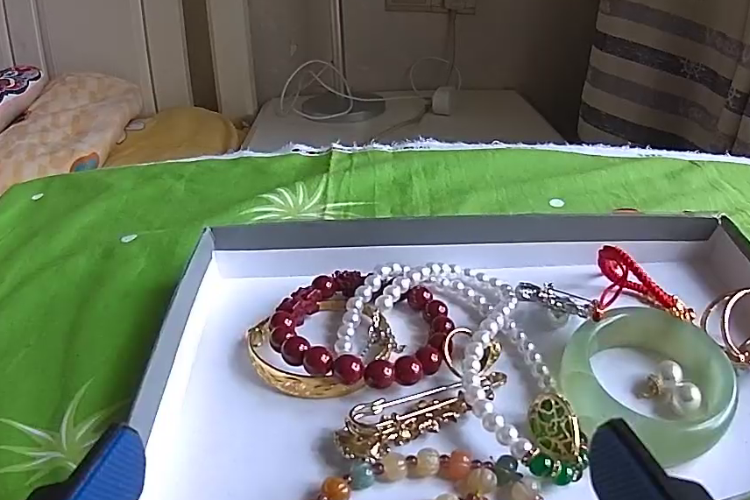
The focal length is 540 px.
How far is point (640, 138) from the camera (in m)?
0.737
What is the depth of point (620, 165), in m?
0.396
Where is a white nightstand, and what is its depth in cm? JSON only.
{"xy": [484, 117], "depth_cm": 89.8}
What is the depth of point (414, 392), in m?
0.209
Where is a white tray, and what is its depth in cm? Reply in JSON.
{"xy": [236, 453], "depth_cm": 18.9}
